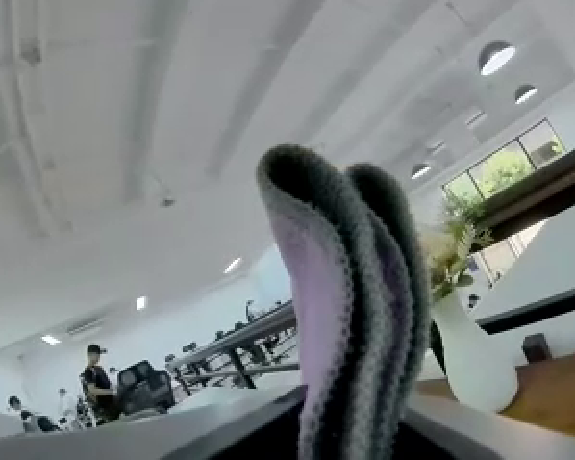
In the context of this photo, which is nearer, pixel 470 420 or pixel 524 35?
pixel 470 420

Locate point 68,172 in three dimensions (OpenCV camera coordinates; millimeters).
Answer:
(-3069, -818, 3693)

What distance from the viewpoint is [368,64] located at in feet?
14.14

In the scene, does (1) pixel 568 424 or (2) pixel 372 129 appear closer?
(1) pixel 568 424

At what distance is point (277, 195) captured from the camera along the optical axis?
0.09 meters

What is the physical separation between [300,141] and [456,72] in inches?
125.24

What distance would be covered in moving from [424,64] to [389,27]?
3.367 ft

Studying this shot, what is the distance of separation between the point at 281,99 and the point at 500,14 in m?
3.82

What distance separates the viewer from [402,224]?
8.3cm

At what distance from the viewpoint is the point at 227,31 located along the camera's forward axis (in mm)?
3075

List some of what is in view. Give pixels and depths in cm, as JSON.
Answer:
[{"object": "cloth", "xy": [343, 339], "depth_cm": 7.7}]

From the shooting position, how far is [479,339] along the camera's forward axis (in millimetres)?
355

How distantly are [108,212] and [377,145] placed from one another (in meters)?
5.44

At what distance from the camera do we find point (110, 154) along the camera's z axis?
390.3 centimetres

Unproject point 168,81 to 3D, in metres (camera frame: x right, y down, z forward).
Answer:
(-1.481, -1.790, 3.342)

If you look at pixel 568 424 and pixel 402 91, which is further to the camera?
pixel 402 91

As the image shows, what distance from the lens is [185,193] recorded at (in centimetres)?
534.9

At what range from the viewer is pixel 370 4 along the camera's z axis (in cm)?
322.0
